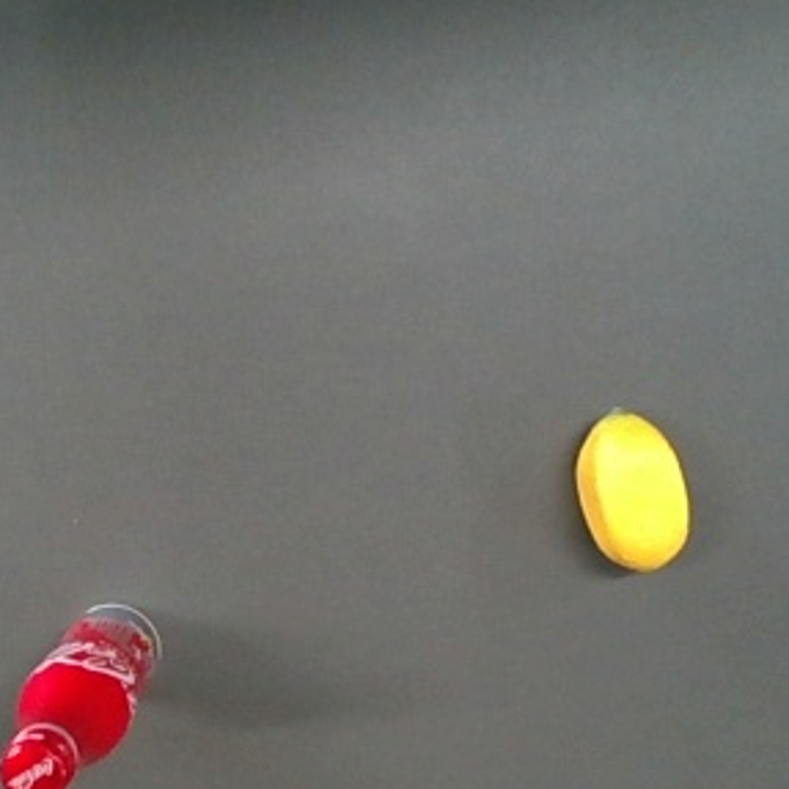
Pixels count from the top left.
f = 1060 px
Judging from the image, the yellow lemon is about 3.3 inches long.
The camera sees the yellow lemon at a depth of 21.4 inches.
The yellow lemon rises 1.6 inches from the table.
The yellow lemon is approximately 2.2 inches in width.
